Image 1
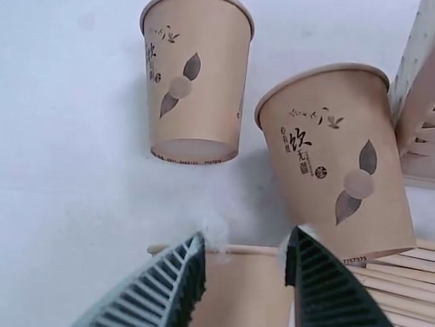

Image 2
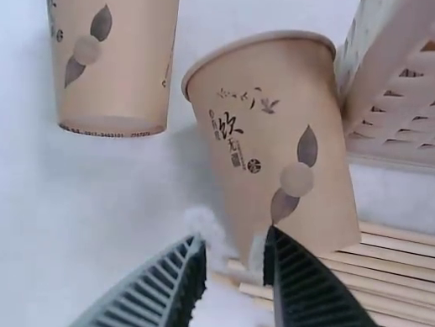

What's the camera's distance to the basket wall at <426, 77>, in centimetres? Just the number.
11.7
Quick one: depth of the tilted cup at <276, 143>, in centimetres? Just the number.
14.3
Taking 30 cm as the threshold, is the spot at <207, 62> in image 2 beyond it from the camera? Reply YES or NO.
NO.
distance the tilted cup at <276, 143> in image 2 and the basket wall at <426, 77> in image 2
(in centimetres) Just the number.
5.3
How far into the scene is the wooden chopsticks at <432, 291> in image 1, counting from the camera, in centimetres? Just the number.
20.3
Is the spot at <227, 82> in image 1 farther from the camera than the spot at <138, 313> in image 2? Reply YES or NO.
YES.
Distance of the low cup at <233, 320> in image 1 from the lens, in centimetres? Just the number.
15.3
